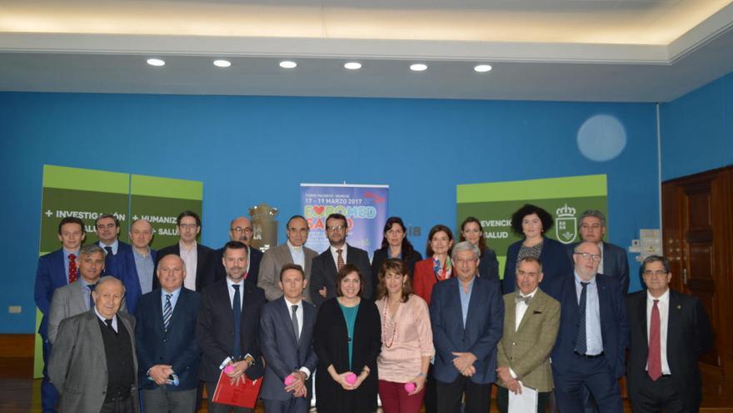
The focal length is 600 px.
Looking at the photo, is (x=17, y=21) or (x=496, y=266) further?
(x=17, y=21)

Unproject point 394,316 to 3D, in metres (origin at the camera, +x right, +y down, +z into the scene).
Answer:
(0.19, 0.74, 4.01)

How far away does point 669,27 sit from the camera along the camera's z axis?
249 inches

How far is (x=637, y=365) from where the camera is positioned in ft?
13.0

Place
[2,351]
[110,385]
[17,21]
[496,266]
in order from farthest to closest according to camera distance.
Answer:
[2,351]
[17,21]
[496,266]
[110,385]

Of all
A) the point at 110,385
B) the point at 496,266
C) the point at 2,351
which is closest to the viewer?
the point at 110,385

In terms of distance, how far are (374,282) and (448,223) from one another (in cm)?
321

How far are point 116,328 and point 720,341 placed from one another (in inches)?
262

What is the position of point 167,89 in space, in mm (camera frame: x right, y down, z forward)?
(-2536, -1489, 7629)

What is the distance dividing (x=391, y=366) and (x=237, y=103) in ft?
16.6

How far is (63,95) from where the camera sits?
7.89 metres

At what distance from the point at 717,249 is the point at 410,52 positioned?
4.30m

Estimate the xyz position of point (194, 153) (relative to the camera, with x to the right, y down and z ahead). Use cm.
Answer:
(-228, -71, 793)

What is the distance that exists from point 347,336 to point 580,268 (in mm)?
1648

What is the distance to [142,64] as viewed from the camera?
6531 mm

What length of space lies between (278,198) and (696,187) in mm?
5309

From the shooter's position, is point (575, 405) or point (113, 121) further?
point (113, 121)

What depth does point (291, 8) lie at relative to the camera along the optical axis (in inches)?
233

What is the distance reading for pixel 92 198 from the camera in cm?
674

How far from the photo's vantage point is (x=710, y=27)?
564 centimetres

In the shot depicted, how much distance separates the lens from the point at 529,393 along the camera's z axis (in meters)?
3.96

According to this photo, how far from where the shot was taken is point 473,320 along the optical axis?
13.2 ft

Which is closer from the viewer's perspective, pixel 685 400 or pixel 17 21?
pixel 685 400
